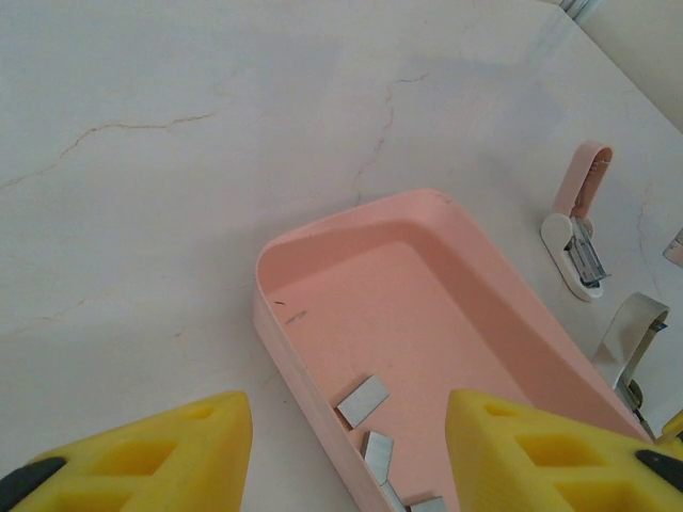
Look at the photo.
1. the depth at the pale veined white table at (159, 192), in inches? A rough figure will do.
9in.
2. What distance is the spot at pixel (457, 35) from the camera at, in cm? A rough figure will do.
47cm.
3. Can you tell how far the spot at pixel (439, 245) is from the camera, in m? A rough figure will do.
0.25m.
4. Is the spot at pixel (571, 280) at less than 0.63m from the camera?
Yes.
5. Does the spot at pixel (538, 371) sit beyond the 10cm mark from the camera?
Yes.
